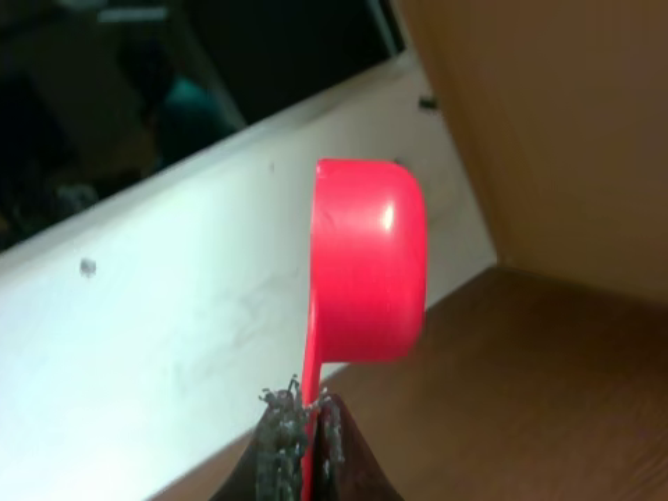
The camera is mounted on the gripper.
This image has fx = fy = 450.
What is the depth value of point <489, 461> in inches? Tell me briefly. About 18.9 inches.
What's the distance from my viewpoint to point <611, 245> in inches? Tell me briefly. About 23.9 inches.
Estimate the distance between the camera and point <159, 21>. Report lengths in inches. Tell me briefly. Close to 22.5 inches.
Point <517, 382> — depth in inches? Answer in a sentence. That's 22.1 inches.
